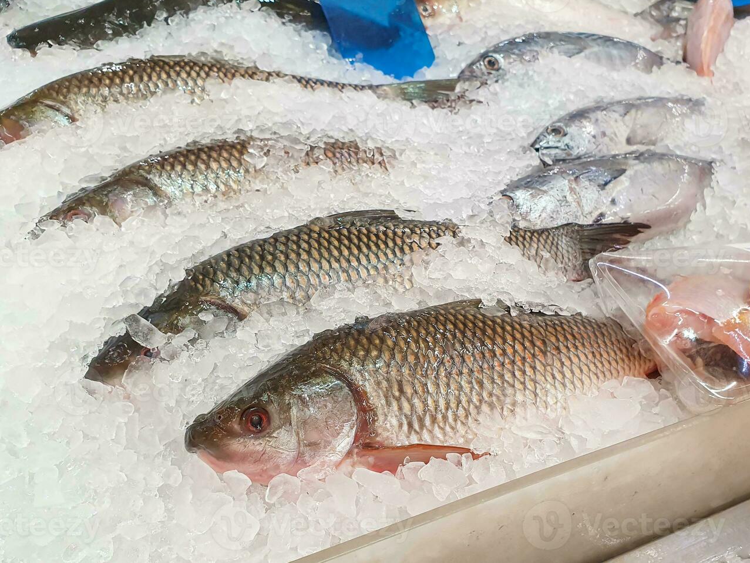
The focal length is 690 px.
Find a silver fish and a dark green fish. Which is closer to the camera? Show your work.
Silver fish: pixel (612, 191), depth ≈ 61.4 cm
Dark green fish: pixel (315, 271), depth ≈ 52.0 cm
Depths: 52.0 < 61.4
Closer to the camera: dark green fish
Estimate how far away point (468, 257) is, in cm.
54.1
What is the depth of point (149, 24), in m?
0.78
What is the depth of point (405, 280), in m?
0.53
